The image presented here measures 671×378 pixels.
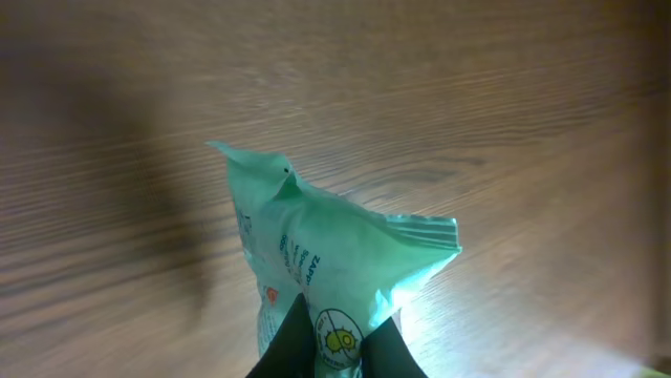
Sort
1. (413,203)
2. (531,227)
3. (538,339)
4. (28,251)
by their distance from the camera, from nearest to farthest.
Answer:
(28,251) → (413,203) → (531,227) → (538,339)

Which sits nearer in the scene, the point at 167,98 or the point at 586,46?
the point at 167,98

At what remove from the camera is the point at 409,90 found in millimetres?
238

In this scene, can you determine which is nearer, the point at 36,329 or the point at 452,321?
the point at 36,329

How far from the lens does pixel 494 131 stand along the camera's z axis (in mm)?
282

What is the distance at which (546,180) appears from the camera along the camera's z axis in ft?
1.059

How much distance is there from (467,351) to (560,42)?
293mm

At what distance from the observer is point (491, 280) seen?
298mm

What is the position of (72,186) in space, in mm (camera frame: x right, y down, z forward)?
(-119, -1, 154)

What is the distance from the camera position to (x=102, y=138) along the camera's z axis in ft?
0.518

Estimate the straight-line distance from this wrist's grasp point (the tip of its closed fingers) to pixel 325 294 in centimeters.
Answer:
2.2

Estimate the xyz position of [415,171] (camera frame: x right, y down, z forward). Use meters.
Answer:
(0.060, -0.012, 0.247)

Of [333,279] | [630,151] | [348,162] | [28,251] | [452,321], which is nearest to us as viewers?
[333,279]

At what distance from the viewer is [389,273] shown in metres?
0.076

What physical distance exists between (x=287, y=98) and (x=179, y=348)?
0.150 m

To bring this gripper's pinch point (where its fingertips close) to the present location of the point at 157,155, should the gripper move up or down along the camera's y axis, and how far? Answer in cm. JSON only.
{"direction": "up", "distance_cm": 5.1}

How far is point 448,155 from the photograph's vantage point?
26.0cm

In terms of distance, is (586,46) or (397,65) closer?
(397,65)

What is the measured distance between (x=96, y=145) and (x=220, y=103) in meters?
0.061

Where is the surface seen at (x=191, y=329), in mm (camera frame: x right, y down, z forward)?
(-77, 77, 184)

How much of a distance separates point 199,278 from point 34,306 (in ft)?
0.230

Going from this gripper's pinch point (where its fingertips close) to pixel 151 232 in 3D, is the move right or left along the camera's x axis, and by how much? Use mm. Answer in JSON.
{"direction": "left", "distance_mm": 91}

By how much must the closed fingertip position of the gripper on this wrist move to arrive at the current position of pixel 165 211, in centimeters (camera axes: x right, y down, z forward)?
(-8.5, -2.3, 7.8)

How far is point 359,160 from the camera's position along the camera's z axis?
0.224 m

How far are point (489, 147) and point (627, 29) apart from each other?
250 millimetres

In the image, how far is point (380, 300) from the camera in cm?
7.3

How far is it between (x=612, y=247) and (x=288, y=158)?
1.358ft
